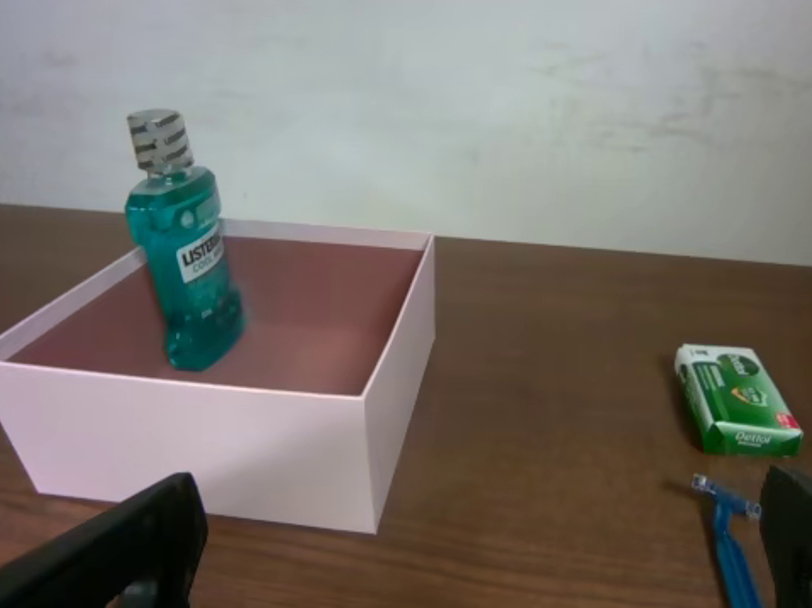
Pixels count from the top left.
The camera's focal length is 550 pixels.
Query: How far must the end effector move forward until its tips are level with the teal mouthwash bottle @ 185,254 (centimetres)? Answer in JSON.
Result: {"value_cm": 26.0}
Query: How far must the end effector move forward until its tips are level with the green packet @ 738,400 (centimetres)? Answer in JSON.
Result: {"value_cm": 22.1}
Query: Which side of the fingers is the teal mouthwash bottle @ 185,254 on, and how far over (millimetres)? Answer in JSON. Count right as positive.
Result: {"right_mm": -184}
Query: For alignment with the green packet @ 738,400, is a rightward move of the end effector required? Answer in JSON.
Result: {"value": true}
